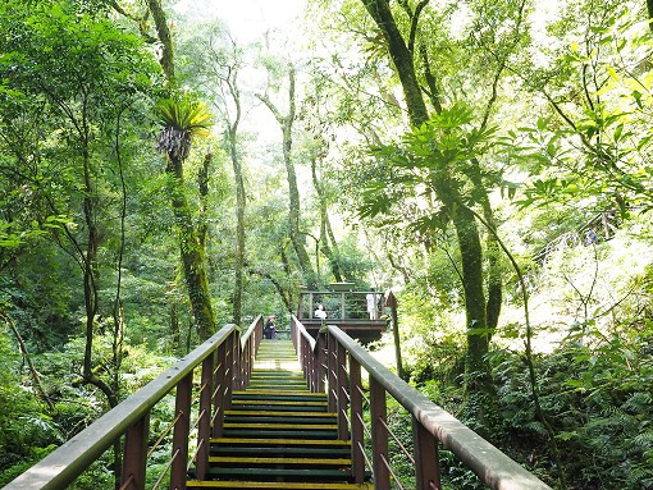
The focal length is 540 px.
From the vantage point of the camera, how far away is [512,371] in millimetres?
7658

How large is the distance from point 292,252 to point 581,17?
20.3 meters

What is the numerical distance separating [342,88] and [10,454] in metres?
8.61

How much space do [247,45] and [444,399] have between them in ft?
65.0

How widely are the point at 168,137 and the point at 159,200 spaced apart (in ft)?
11.4

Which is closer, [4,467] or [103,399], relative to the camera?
[4,467]

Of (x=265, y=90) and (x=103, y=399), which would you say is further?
(x=265, y=90)

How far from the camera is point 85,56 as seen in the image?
4.61m

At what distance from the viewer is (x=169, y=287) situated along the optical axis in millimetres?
16990

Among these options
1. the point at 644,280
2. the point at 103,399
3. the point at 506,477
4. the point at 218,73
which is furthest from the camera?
the point at 218,73

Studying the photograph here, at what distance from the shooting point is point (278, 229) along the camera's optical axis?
79.3ft

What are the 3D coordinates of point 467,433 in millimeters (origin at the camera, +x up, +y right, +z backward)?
(-551, 409, -1592)

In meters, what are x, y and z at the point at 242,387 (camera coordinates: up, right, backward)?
(-1.97, -1.17, -7.29)

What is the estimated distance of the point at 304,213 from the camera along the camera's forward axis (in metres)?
28.8

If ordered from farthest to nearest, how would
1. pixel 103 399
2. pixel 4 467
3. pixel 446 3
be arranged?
pixel 446 3 > pixel 103 399 > pixel 4 467

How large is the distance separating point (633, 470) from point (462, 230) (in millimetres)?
2956

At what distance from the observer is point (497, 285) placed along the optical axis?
8.73 m

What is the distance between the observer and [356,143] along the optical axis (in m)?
13.2

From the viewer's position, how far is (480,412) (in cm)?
691

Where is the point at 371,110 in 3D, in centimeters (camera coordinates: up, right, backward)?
(287, 94, -1173)

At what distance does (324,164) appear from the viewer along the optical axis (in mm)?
14951

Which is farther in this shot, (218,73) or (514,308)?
(218,73)

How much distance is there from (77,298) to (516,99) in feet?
46.0
